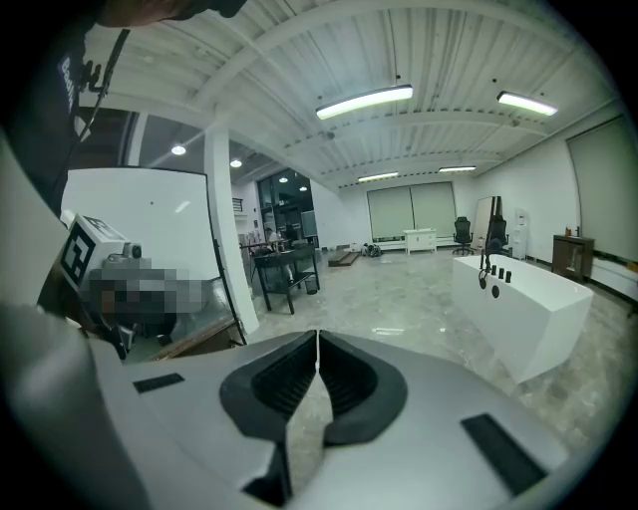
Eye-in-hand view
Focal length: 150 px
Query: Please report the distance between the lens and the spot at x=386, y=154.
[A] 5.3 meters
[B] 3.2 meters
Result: [B]
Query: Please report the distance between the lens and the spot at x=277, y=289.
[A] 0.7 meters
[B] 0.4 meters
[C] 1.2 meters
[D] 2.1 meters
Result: [D]
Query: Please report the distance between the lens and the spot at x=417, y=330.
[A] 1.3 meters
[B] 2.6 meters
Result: [A]
